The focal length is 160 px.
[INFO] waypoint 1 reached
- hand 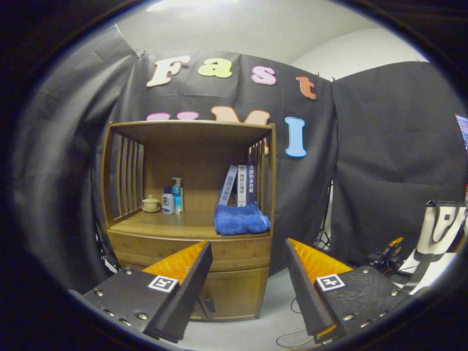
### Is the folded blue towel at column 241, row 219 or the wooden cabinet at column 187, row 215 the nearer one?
The folded blue towel

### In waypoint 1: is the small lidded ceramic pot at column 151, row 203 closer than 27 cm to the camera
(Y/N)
N

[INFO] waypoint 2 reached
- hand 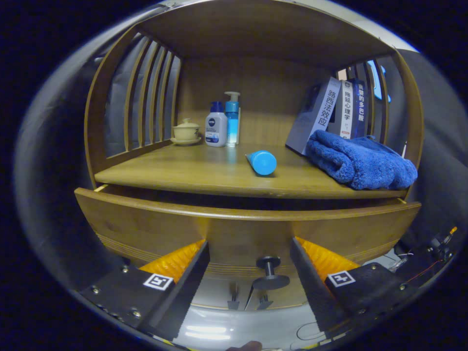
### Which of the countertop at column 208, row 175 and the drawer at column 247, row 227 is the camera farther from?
The countertop

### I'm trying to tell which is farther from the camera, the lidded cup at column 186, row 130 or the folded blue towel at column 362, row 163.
The lidded cup

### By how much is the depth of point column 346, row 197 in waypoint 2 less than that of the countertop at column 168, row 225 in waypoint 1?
35.3 cm

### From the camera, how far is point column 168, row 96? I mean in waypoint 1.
Around 79.9 cm

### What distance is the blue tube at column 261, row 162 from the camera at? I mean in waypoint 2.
Around 20.4 cm

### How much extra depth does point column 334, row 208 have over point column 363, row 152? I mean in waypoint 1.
Around 22.7 cm

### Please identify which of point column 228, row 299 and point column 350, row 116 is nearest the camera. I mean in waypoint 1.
Point column 228, row 299

